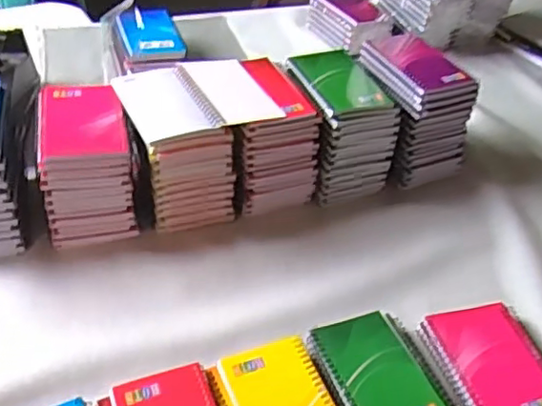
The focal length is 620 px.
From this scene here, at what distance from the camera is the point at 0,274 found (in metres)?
0.640

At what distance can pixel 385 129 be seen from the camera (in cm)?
73.3

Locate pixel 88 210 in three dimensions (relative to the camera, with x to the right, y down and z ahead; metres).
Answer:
(-0.193, 0.008, 0.651)

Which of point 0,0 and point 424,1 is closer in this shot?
point 424,1

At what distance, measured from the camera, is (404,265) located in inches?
28.22

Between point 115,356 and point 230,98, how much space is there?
29.5 cm

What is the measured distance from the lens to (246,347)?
0.591 m

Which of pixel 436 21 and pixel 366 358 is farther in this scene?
pixel 436 21

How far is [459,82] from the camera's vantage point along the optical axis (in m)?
0.754

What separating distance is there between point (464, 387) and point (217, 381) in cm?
22.4

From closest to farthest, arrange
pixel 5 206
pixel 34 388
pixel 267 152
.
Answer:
pixel 34 388, pixel 5 206, pixel 267 152

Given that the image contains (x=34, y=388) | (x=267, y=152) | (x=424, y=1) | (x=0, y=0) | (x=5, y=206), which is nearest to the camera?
(x=34, y=388)

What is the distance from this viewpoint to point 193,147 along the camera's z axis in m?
0.657

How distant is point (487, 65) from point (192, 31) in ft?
1.698

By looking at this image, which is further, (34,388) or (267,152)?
(267,152)

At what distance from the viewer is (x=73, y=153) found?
2.025 ft

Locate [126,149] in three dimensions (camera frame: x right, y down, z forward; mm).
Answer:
(-148, -55, 631)

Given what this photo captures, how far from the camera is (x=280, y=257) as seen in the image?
0.707 m

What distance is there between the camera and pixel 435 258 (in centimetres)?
72.3

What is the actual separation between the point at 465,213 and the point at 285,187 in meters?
0.228

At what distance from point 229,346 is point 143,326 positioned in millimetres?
89

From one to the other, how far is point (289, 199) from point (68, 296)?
0.279 m

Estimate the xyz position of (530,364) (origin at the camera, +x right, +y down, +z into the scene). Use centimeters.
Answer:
(24.0, 15.0, 58.5)
